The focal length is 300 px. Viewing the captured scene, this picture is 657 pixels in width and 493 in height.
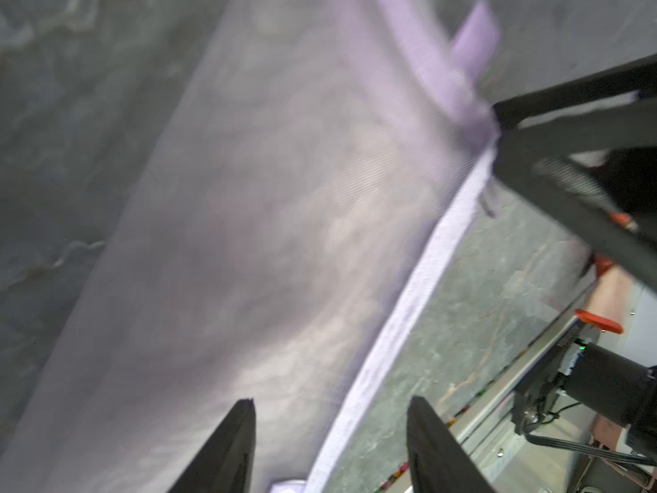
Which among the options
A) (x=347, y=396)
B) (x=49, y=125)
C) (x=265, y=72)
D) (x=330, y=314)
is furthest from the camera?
(x=347, y=396)

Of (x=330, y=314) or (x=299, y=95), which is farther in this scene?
(x=330, y=314)

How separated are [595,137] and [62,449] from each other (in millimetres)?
179

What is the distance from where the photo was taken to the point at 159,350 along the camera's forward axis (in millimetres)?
93

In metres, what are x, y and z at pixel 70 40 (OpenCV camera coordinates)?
(-0.056, -0.042, 0.065)

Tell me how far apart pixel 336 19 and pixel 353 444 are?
18.5 cm

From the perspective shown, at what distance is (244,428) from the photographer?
3.29 inches

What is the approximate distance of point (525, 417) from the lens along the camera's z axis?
31.1cm

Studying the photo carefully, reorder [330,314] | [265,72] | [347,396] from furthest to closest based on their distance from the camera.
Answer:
[347,396], [330,314], [265,72]

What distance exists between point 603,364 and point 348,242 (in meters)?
0.339

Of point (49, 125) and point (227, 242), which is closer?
point (49, 125)

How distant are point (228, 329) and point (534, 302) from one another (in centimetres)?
26.3

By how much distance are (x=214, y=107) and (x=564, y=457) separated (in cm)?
73.7

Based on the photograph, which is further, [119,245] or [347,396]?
[347,396]

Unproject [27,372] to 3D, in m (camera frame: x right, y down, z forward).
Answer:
(-0.078, 0.031, 0.076)

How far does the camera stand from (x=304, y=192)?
0.105m

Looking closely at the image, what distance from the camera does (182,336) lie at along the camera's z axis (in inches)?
3.79

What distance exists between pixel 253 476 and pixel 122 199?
12.1 centimetres

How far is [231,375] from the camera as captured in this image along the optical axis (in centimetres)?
11.1

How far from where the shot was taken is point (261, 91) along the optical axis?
0.289 ft

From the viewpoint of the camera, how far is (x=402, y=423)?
0.193 m

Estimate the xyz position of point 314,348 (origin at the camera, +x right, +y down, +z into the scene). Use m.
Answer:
(-0.006, 0.041, 0.130)

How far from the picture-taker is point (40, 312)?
0.244ft
